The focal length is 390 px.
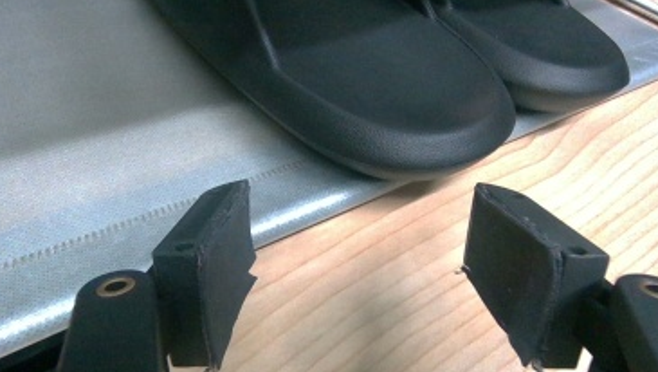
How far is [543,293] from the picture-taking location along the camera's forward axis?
73 millimetres

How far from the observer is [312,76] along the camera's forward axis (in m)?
0.144

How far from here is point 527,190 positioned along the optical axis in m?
0.169

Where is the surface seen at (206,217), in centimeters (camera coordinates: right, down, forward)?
(-2.6, 0.7, 8.2)

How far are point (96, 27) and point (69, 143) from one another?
0.091 m

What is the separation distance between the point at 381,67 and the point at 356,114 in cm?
3.2

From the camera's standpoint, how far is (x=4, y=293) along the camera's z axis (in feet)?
0.364

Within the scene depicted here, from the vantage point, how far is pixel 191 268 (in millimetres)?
69

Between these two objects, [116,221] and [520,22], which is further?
[520,22]

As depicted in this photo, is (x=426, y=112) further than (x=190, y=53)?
No

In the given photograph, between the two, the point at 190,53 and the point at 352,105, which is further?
the point at 190,53

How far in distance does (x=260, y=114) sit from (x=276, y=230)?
0.214ft

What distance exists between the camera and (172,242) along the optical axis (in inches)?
2.87

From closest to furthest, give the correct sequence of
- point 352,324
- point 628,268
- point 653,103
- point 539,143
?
point 352,324, point 628,268, point 539,143, point 653,103

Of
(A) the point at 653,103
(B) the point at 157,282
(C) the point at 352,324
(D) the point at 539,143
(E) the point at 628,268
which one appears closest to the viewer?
(B) the point at 157,282

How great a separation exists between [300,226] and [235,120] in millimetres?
63

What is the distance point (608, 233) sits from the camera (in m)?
0.157

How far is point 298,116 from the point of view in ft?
0.451

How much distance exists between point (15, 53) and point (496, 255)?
229 mm

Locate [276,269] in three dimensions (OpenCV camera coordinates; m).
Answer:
(-0.018, 0.029, 0.132)

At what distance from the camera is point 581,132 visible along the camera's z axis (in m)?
0.200

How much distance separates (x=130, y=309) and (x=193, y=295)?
0.011 m

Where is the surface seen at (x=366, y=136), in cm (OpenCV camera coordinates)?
(1.2, -1.6, 12.9)
